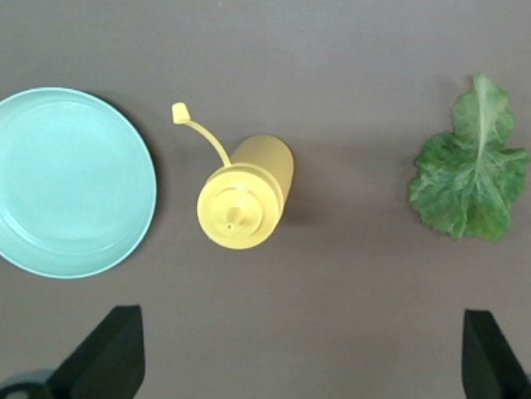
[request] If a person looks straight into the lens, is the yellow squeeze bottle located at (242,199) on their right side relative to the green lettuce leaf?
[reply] Yes.
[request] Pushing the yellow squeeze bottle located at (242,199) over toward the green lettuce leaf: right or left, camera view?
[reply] Right.
